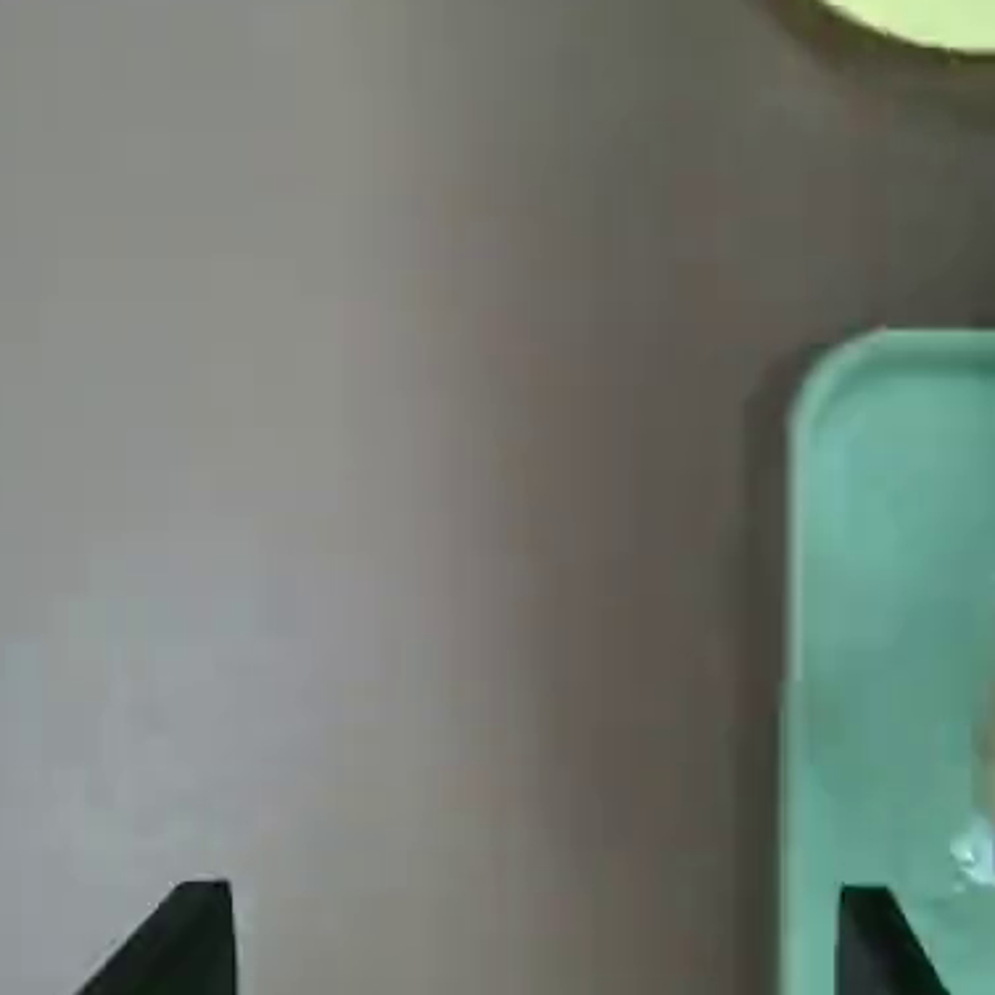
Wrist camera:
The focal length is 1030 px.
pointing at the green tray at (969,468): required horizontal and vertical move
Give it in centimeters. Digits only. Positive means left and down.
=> [-12.9, -6.0]
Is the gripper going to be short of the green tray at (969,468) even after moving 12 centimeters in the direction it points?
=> Yep
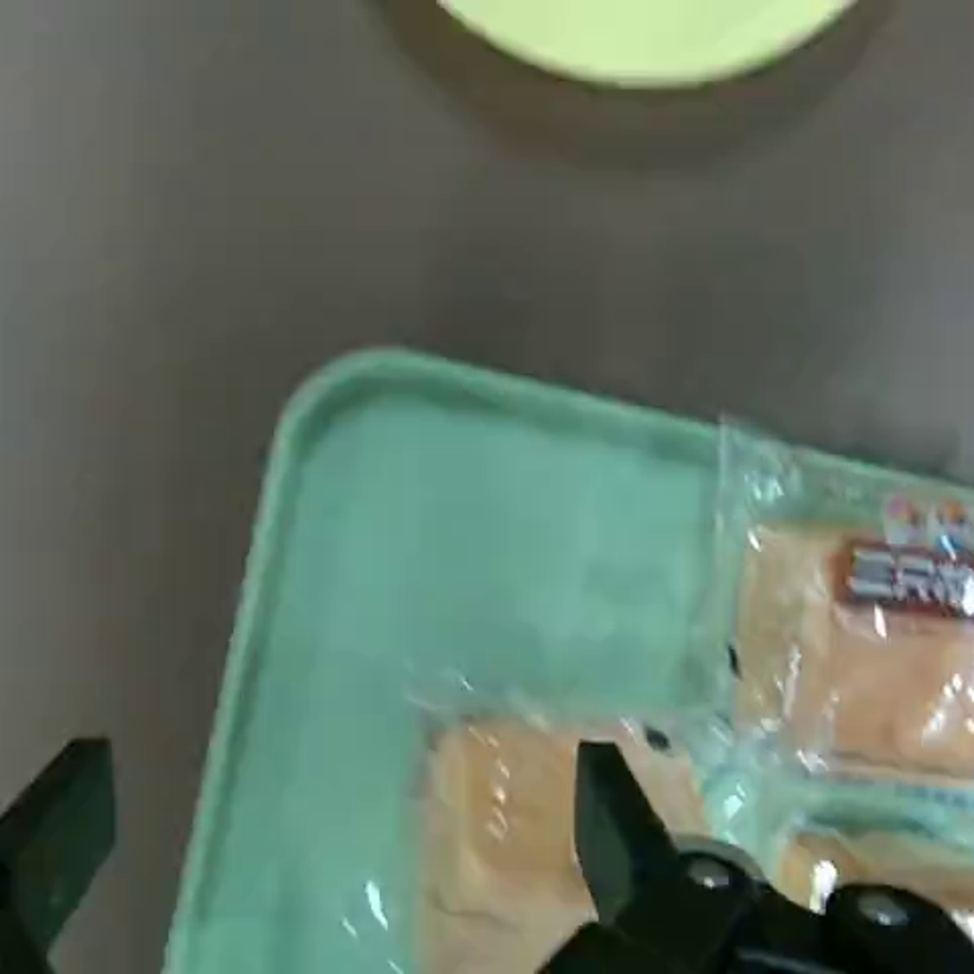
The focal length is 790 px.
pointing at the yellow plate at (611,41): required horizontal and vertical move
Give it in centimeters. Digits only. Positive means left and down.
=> [-7.1, -17.3]
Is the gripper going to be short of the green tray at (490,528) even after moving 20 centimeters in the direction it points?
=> Nope
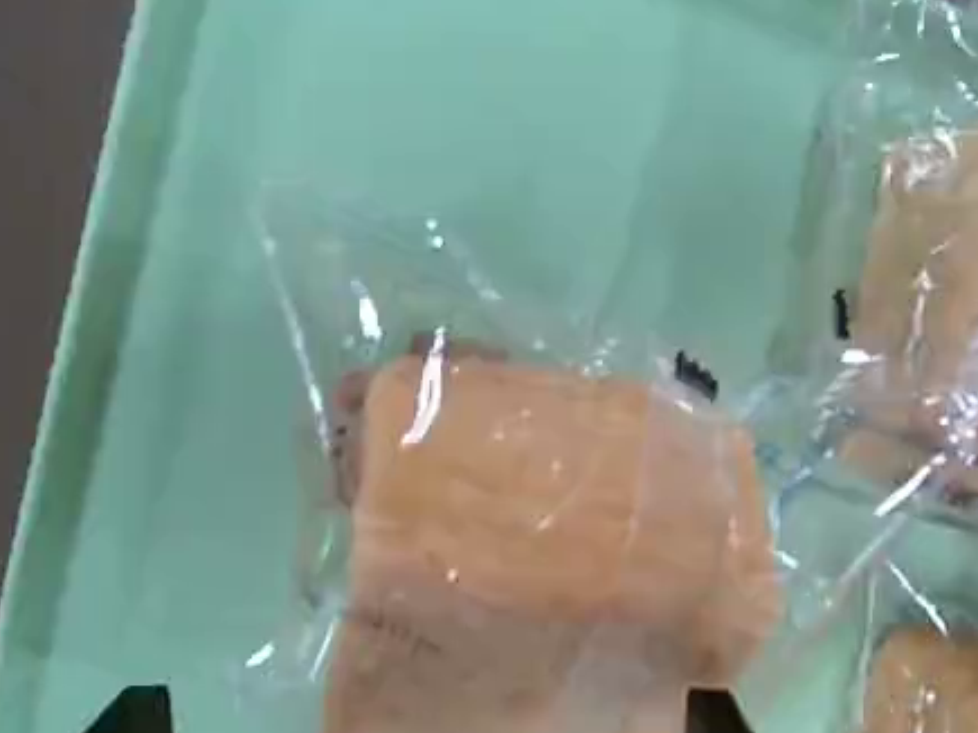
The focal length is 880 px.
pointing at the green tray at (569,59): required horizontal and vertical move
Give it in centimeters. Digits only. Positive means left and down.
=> [-2.6, -12.1]
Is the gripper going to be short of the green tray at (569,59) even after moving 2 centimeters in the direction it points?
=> Yep
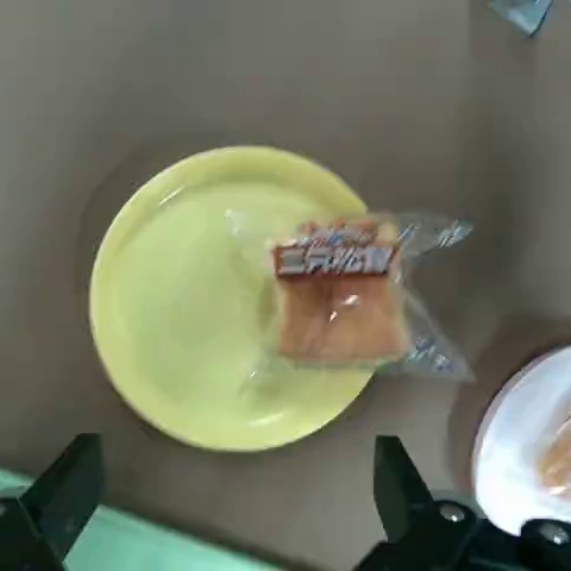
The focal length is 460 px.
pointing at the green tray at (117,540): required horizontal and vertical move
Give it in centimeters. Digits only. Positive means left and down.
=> [9.1, 12.9]
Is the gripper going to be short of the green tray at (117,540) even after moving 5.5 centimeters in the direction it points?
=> Yep
